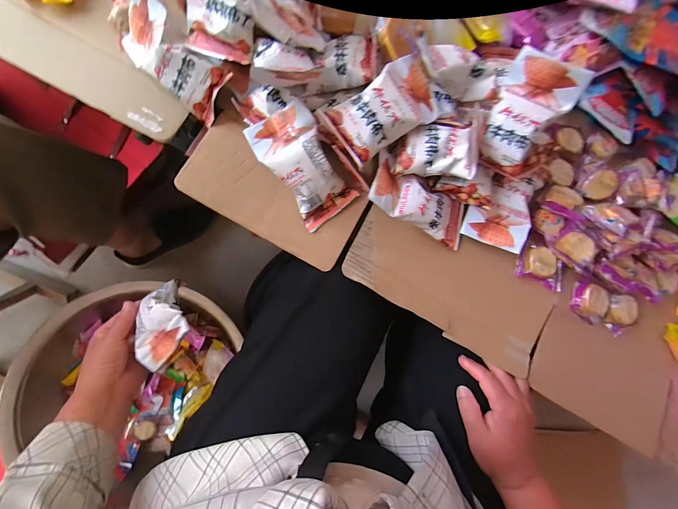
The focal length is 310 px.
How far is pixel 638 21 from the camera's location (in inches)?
15.48

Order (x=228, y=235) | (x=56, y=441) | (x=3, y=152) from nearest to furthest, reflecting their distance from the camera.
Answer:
(x=56, y=441) < (x=3, y=152) < (x=228, y=235)

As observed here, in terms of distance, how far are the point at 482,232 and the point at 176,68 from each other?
419mm

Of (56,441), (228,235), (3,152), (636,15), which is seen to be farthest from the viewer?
(228,235)

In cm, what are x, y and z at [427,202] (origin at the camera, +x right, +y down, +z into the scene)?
(10.5, -6.1, 36.3)

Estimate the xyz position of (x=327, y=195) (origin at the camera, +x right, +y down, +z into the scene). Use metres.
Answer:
(-0.014, -0.071, 0.371)

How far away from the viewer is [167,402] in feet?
2.367

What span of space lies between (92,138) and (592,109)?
0.913m

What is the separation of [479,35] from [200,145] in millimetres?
365

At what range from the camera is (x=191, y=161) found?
14.90 inches

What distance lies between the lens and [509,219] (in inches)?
15.49

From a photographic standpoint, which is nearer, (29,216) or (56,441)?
(56,441)

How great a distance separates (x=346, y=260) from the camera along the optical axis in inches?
15.04

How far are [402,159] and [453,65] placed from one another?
108mm

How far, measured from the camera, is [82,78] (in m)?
0.381

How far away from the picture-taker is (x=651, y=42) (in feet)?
1.303

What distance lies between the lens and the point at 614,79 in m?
0.444

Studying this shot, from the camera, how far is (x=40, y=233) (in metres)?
0.468

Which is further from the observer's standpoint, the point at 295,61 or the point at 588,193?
the point at 588,193

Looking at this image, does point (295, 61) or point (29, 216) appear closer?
point (295, 61)

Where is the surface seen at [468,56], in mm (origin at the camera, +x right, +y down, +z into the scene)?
(141, -216, 335)

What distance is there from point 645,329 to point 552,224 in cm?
23.2

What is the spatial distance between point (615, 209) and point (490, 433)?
1.050ft
